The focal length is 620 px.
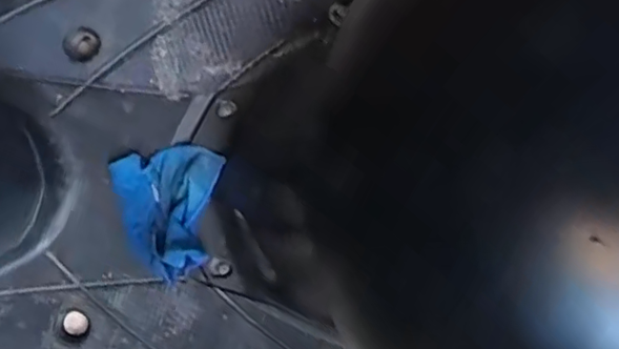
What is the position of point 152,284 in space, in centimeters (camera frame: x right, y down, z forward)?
(-14.2, 10.0, 56.3)

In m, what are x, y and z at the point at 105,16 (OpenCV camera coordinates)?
(-0.188, -0.146, 0.572)

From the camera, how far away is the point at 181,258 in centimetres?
54.4

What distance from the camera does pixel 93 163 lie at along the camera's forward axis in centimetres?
56.2

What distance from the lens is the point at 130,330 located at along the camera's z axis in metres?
0.560

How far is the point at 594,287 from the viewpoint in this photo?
17.5 centimetres

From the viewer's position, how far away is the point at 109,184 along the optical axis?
56.1cm

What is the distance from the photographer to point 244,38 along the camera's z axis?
0.565 m

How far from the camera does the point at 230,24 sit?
0.567m

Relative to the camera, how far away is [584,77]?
206 mm

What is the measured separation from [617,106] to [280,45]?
0.409m

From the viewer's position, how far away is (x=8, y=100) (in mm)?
560

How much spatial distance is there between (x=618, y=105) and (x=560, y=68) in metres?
0.049

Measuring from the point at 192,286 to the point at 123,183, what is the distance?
0.369ft

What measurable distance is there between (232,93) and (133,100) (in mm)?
91

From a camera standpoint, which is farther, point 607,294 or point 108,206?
point 108,206

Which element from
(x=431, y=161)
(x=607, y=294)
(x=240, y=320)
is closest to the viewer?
(x=607, y=294)

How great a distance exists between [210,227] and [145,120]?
0.116m

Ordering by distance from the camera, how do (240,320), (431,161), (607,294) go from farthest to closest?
(240,320), (431,161), (607,294)

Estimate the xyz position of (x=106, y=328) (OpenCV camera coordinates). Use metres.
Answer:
(-0.184, 0.140, 0.562)

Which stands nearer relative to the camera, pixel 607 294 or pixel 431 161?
pixel 607 294

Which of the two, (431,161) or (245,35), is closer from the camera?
(431,161)

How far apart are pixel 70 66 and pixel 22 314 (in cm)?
23.0
